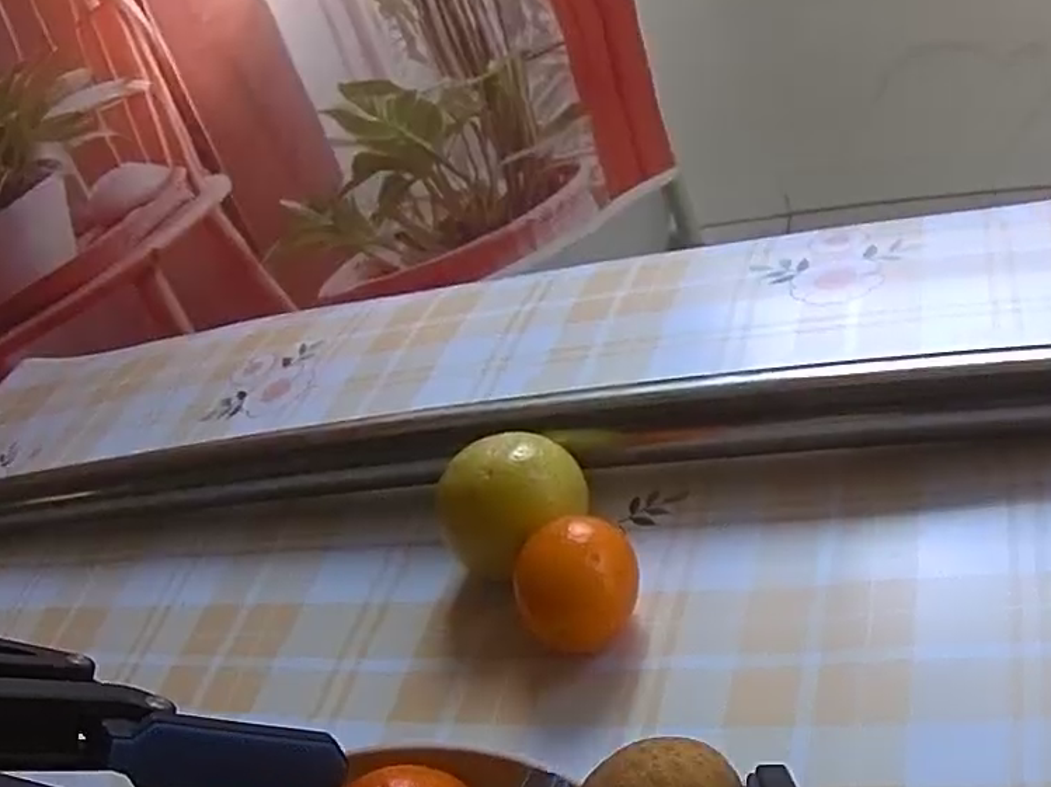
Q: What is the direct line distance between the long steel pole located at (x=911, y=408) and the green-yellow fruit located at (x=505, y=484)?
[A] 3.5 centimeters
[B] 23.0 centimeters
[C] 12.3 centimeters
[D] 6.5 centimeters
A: C
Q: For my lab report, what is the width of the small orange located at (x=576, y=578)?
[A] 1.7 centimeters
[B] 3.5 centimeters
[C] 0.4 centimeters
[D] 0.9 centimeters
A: B
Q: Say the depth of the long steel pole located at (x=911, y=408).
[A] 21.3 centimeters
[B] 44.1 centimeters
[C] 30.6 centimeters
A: C
